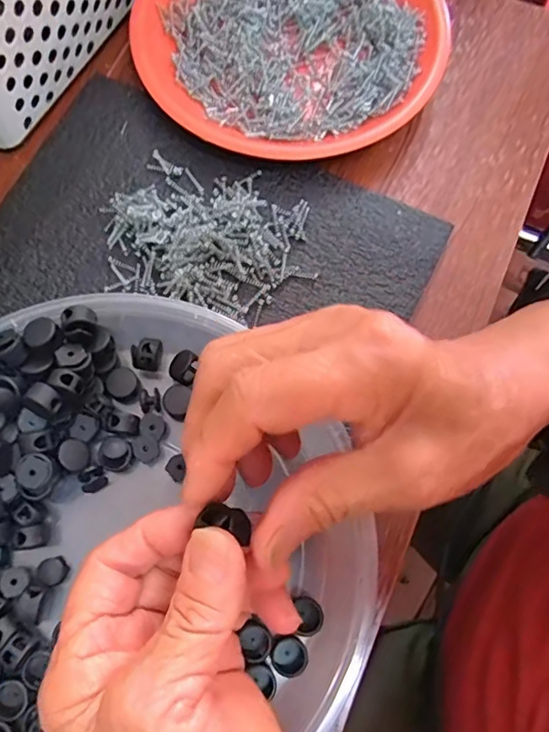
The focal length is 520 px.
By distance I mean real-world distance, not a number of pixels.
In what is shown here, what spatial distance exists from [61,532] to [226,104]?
11.02 inches

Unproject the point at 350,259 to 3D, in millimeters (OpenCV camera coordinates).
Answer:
(44, -62, 313)

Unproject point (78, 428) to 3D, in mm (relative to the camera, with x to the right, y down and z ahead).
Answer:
(-100, 32, 255)

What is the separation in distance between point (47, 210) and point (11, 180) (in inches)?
1.39

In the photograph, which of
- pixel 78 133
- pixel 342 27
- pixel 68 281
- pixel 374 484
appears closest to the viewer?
pixel 374 484

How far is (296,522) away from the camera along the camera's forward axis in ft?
0.542

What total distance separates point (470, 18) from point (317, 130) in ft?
0.510

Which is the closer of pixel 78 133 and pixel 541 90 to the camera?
pixel 78 133

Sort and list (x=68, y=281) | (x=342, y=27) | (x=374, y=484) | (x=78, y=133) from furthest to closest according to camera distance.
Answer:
(x=342, y=27)
(x=78, y=133)
(x=68, y=281)
(x=374, y=484)

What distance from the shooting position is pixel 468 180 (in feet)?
1.179

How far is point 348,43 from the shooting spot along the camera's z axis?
0.365m

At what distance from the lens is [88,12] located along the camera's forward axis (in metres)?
0.323

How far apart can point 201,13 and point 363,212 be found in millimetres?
176

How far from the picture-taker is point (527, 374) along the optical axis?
7.41 inches

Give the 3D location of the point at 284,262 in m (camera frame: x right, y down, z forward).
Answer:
(0.005, -0.059, 0.306)

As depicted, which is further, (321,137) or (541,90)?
(541,90)

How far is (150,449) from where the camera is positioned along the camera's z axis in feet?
0.843

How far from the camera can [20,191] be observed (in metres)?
0.315

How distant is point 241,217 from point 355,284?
76mm

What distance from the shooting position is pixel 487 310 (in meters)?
0.319

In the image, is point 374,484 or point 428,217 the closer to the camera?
point 374,484

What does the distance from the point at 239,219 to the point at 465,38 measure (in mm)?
226

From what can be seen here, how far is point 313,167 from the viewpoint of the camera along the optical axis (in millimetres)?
329
